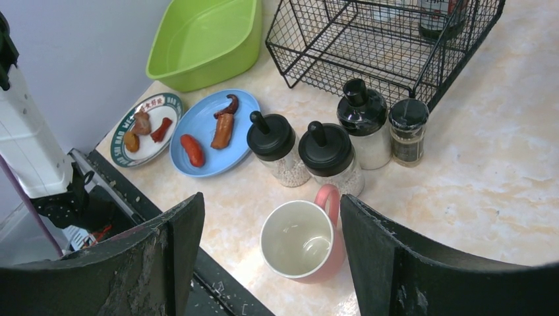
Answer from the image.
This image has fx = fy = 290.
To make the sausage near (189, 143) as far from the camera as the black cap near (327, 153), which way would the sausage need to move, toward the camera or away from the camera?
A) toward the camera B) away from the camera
A
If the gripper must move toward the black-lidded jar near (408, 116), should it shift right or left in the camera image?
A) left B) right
B
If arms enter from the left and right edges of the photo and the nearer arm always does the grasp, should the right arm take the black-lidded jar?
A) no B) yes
B
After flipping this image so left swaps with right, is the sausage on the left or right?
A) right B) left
A
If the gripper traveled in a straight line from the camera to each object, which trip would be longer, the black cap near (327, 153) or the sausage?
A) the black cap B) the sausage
B
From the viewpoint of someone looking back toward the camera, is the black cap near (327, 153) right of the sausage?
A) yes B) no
B
